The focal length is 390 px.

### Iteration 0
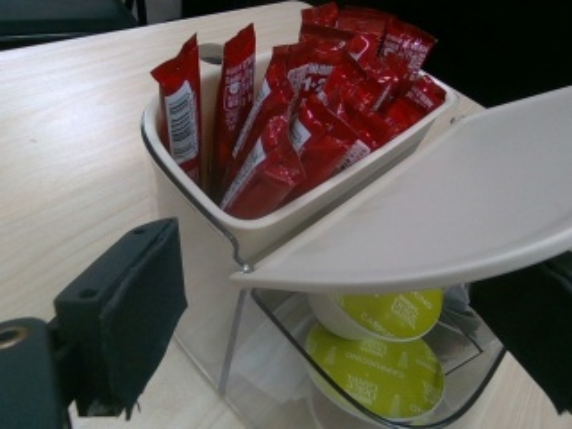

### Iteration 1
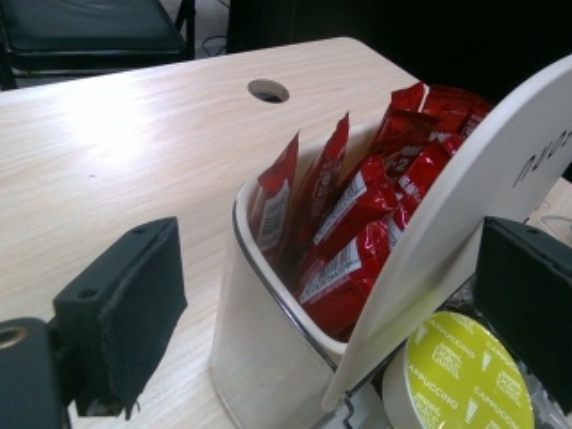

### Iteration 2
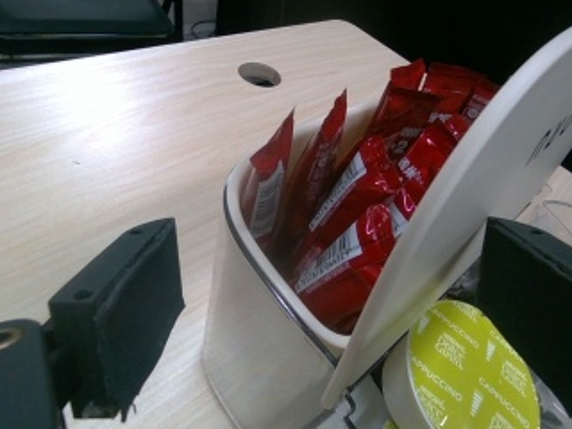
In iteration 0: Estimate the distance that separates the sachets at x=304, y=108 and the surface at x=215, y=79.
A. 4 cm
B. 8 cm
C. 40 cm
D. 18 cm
A.
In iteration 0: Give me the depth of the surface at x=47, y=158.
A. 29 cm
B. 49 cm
A.
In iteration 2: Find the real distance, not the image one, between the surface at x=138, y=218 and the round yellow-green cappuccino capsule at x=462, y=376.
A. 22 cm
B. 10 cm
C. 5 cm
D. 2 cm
A.
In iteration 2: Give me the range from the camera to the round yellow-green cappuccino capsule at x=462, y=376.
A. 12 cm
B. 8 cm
A.
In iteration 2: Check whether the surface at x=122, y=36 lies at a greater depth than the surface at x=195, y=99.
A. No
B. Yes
B.
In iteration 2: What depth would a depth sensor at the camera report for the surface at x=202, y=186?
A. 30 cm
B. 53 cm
A.
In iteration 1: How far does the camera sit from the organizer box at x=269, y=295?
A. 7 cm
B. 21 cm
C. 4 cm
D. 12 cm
D.
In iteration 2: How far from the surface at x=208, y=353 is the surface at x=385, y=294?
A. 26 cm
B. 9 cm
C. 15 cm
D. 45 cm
C.
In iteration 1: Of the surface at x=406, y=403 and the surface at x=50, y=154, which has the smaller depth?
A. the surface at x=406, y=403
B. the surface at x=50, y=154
A.
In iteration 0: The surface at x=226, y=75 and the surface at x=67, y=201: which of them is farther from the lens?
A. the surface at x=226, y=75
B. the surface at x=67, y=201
B.
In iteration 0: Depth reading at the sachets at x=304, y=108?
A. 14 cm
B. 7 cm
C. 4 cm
A.
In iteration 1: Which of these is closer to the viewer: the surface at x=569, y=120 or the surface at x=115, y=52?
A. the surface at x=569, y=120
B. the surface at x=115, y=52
A.
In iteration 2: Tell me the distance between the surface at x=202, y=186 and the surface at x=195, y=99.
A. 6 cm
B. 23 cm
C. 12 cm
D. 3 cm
C.
